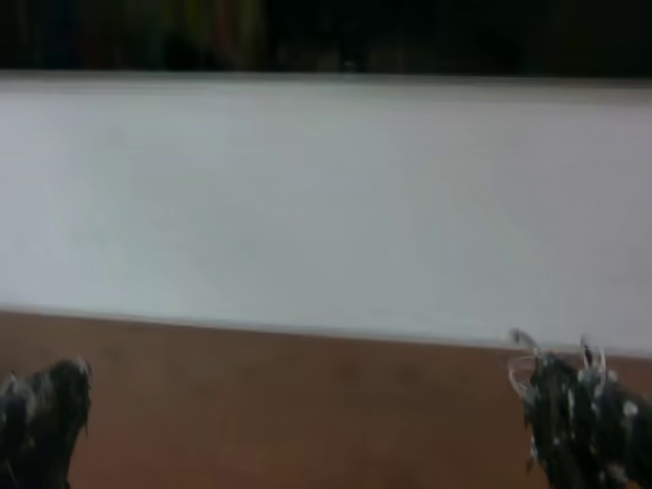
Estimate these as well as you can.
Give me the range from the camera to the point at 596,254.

Approximately 64.8 centimeters

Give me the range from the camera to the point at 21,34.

Approximately 57.7 centimeters

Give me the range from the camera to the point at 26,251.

Approximately 67.9 centimeters

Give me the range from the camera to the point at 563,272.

Approximately 66.0 centimeters

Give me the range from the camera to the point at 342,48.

Approximately 58.0 centimeters

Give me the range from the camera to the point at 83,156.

Approximately 61.9 centimeters

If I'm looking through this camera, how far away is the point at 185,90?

Approximately 58.4 centimeters

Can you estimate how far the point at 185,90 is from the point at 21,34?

Approximately 24.6 centimeters

